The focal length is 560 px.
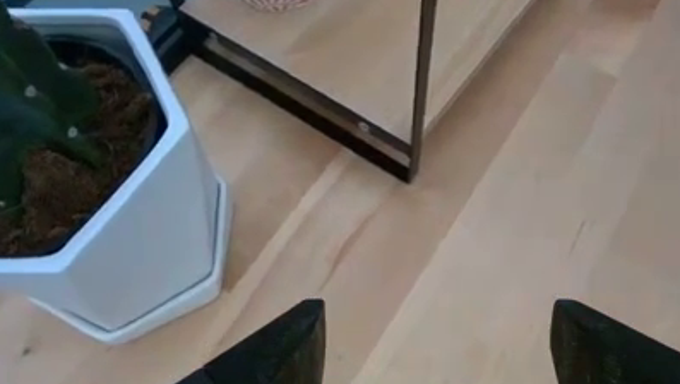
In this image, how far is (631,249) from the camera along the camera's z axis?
34.7 centimetres

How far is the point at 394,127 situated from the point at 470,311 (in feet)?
0.404

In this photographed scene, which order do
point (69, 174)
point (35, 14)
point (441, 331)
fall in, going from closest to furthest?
1. point (69, 174)
2. point (35, 14)
3. point (441, 331)

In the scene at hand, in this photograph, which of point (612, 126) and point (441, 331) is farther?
point (612, 126)

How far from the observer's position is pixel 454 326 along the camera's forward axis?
0.330 metres

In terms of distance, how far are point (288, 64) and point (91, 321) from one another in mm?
197

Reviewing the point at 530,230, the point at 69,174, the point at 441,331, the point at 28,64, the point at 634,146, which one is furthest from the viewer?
the point at 634,146

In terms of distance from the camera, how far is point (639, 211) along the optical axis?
14.14 inches

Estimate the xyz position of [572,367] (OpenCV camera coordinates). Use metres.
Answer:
(0.040, 0.030, 0.090)

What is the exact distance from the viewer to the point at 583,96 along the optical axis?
1.336 ft

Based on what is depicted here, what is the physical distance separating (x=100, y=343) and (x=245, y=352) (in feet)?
0.975

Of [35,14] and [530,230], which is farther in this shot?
[530,230]

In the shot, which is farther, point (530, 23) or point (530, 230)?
point (530, 23)

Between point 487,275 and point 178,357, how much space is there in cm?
19.5

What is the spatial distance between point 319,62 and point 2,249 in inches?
8.50

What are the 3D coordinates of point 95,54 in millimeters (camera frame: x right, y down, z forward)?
(-114, -64, 273)

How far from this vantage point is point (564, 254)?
0.348 m

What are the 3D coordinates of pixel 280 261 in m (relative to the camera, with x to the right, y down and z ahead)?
(-0.038, 0.045, 0.358)

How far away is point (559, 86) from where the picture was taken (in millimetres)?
413

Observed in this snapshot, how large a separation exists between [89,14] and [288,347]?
243 millimetres

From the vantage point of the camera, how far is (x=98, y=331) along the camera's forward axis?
0.319 meters

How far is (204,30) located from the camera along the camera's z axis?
0.407 m

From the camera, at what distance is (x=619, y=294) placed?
333mm
